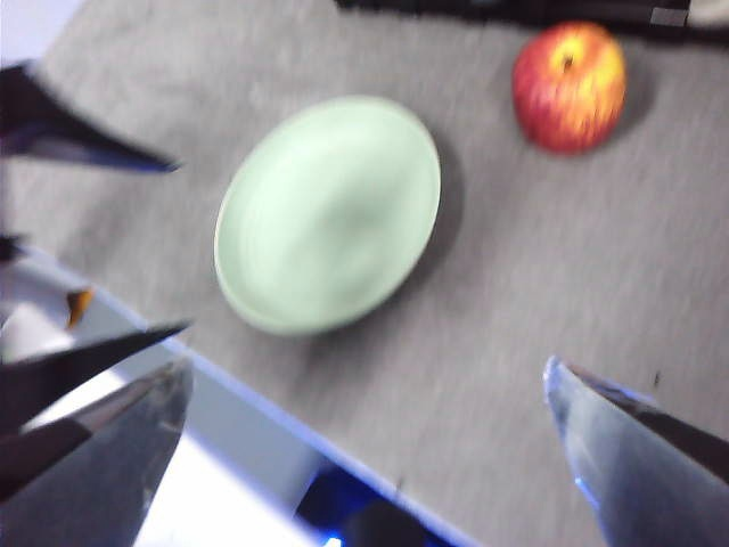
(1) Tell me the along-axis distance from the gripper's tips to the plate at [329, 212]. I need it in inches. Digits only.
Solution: 12.1
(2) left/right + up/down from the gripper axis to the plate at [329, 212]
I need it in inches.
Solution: left by 1.4, down by 1.5
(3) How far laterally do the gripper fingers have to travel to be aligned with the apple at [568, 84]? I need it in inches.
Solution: right by 4.7
